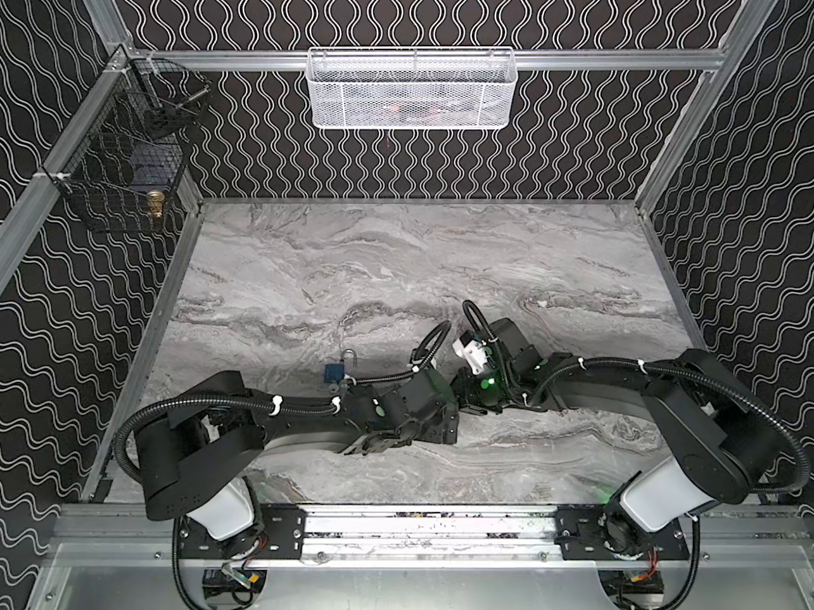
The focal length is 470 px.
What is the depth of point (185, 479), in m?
0.434
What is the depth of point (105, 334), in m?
0.902
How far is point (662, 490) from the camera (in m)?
0.572
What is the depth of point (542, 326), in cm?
99.8
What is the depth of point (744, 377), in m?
0.904
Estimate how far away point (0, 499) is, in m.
0.655
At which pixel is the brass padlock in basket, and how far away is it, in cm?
(156, 197), 82.6 cm
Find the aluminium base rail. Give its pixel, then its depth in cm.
(331, 538), 76.8 cm
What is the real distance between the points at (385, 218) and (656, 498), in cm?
79.8
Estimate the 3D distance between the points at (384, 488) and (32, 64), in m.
0.868
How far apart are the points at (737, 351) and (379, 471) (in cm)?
73.2
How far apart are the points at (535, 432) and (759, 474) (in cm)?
44.2
